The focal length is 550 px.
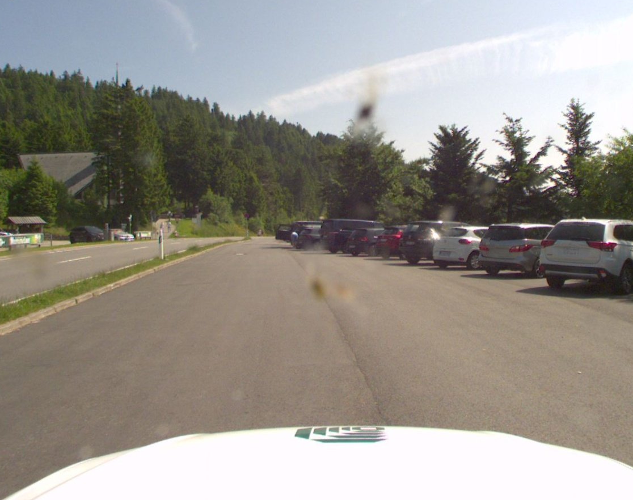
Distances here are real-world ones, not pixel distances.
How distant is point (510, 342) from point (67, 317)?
270 inches

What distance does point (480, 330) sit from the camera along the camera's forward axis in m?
7.76

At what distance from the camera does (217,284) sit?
546 inches

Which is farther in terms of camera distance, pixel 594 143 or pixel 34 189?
pixel 34 189

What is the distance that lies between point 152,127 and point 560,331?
3039 inches

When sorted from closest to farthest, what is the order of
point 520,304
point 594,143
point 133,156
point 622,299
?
point 520,304, point 622,299, point 594,143, point 133,156

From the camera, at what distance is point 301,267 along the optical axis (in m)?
18.3

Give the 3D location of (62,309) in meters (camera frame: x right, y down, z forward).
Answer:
(-4.47, 1.02, 9.94)

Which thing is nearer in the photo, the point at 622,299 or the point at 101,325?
the point at 101,325

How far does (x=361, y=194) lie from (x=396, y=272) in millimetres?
23707

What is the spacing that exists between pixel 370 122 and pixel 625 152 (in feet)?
77.8

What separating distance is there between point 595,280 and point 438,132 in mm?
22944

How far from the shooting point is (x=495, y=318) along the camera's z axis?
866cm

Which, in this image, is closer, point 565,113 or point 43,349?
point 43,349

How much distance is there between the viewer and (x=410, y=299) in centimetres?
1071

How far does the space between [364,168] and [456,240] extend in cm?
2258

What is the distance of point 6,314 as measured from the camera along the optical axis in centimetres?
835

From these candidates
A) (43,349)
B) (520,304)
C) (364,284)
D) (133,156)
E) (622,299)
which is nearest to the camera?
(43,349)

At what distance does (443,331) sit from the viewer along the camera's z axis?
7.58 metres

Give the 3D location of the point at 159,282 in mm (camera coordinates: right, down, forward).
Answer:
(-4000, 798, 14369)

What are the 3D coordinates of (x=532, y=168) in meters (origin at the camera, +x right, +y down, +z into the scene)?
(12.20, -4.57, 30.38)

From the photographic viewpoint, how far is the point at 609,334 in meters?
7.41

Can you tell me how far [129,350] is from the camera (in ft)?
22.3
